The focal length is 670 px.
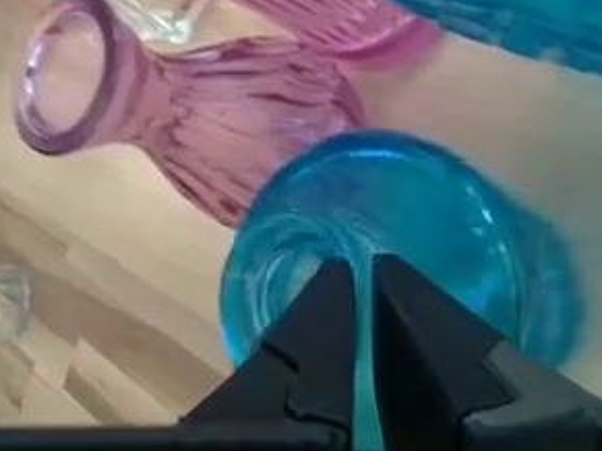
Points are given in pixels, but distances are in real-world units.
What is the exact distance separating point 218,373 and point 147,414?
72mm

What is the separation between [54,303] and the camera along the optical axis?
550mm

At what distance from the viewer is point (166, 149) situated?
0.180m

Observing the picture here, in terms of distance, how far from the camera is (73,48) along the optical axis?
150 mm

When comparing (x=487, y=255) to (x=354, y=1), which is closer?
(x=487, y=255)

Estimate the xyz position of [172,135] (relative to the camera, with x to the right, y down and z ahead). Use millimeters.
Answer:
(-34, -24, 175)

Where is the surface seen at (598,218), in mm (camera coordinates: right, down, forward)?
(82, -2, 185)

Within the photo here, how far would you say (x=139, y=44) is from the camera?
147 millimetres

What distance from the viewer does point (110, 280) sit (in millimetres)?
513

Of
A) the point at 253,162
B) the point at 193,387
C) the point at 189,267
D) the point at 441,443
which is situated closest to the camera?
the point at 441,443

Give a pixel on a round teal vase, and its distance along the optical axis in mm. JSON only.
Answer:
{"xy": [449, 243], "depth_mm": 119}

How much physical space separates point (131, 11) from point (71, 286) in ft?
0.968

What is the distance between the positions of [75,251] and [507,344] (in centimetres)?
50.9

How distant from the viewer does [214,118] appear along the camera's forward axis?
176mm

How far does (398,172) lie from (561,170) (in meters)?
0.086

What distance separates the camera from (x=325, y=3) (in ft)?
0.596

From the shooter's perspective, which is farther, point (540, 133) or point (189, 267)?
point (189, 267)

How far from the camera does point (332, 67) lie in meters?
0.198
